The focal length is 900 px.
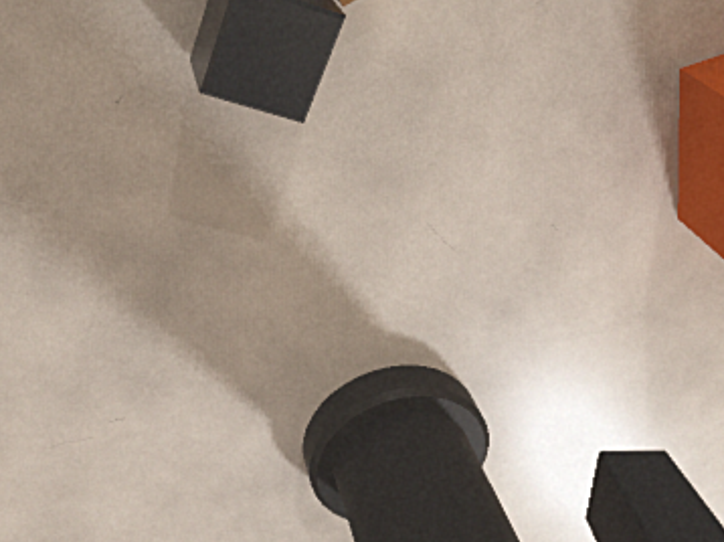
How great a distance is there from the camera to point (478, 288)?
414 mm

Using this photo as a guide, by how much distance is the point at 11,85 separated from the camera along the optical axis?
0.314 meters

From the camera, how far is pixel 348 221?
37.9cm

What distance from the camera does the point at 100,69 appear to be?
1.050 feet

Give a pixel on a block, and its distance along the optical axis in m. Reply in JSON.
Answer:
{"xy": [263, 39], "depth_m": 0.292}

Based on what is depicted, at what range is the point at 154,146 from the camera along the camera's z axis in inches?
13.38

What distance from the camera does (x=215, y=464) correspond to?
43.0 cm

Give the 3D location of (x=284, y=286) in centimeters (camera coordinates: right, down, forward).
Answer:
(-3.4, 0.7, 38.7)

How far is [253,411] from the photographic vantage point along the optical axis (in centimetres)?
41.9

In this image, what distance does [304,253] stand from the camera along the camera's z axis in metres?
0.381
